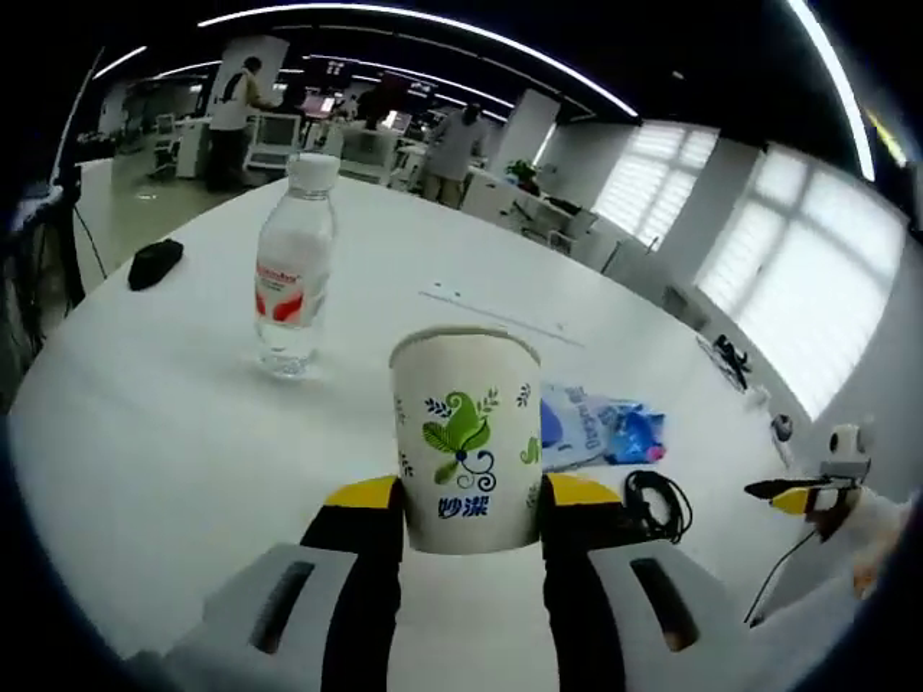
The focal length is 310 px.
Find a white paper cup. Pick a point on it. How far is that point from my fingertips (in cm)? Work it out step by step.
Where the fingertips would meet: at (465, 461), depth ≈ 12.4 cm
White paper cup: at (463, 381), depth ≈ 9.4 cm
Ahead = object depth - fingertip depth = 9.4 - 12.4 = -3.0 cm
Right of the fingertips ≈ 0.0 cm
Down from the fingertips ≈ -3.9 cm
Straight-line distance = √(ahead² + right² + down²) = √((-3.0)² + 0.0² + (-3.9)²) = 4.9 cm
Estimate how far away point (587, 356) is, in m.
0.49
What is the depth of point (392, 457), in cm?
22.1
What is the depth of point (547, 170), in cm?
563.4
